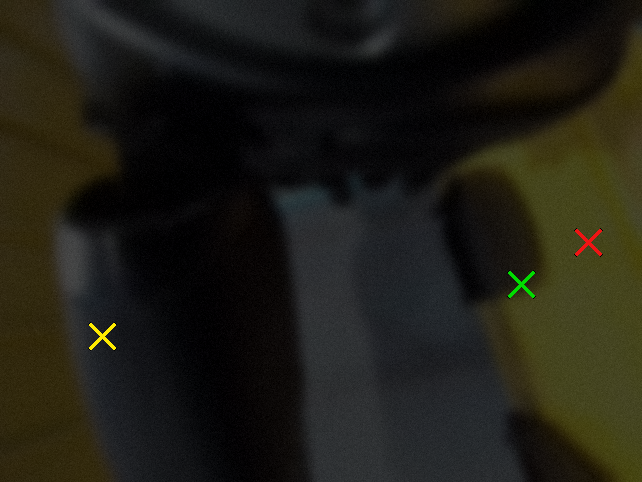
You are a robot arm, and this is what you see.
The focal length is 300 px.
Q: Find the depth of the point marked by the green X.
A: About 253 mm
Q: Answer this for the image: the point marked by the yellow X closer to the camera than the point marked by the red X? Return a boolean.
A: True
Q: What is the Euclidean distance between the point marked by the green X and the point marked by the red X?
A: About 66 mm
